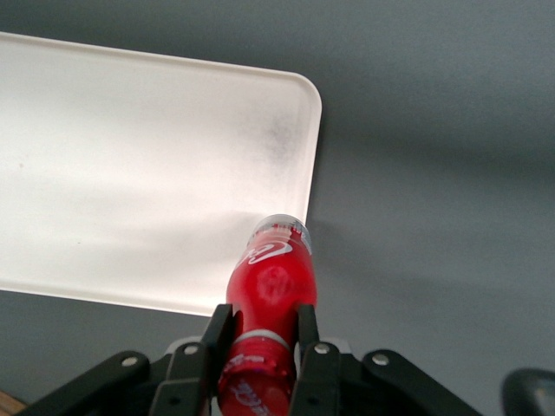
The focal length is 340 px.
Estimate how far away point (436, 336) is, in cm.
38.4
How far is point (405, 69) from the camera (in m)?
0.344
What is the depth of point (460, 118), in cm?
35.1
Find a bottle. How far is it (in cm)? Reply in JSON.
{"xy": [272, 281], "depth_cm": 15.6}
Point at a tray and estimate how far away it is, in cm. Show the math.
Position in the image: (145, 162)
Endpoints: (130, 305), (162, 55)
Apparent size = √((162 - 130)² + (305 - 55)²) = 252 px
Actual size ≈ 27.1 cm
Distance from the camera = focal length · actual size / apparent size = 340 · 27.1 / 252 = 36.6 cm
